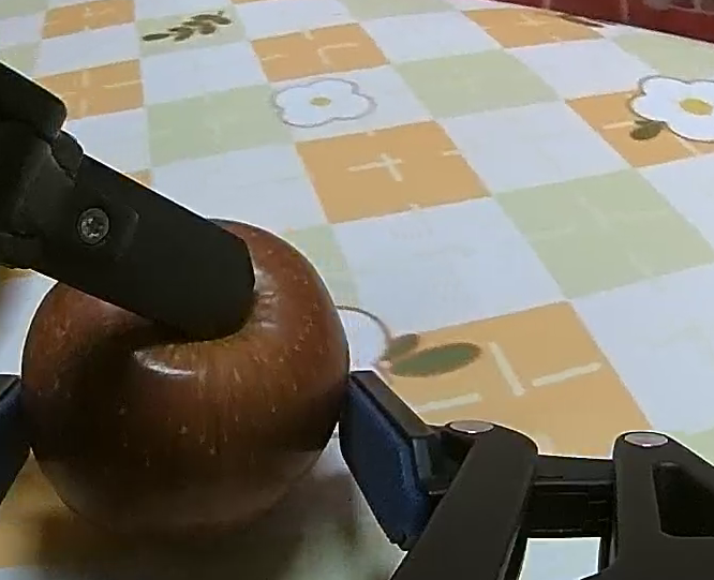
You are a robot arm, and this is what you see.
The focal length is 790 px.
depth separation the dark red apple @ column 183, row 417 to the spot at column 361, row 60 = 0.24 m
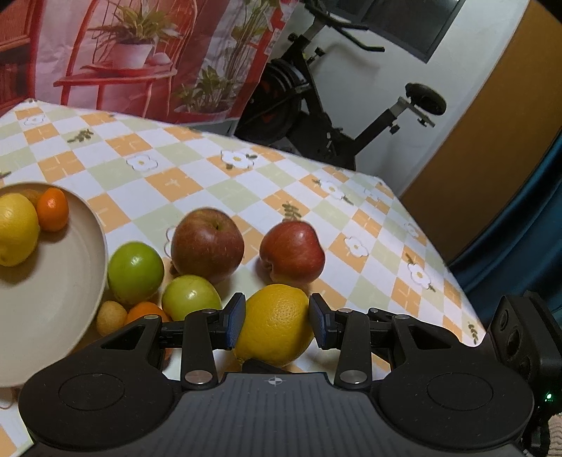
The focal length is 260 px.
depth separation the spot at column 121, row 418 to the spot at column 144, row 284 = 0.13 m
